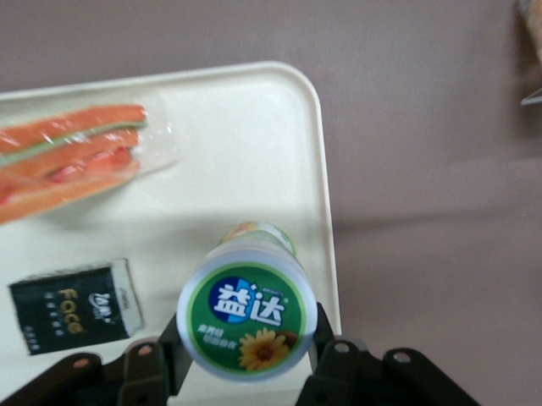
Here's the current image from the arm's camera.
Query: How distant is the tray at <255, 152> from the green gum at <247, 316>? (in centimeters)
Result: about 13.9 cm
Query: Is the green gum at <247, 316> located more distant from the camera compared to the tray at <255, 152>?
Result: no
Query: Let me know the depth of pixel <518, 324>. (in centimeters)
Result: about 25.9 cm
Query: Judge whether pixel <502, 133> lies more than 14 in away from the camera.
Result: no
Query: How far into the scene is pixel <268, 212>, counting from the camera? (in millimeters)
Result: about 244 mm
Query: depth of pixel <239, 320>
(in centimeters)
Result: about 12.4 cm
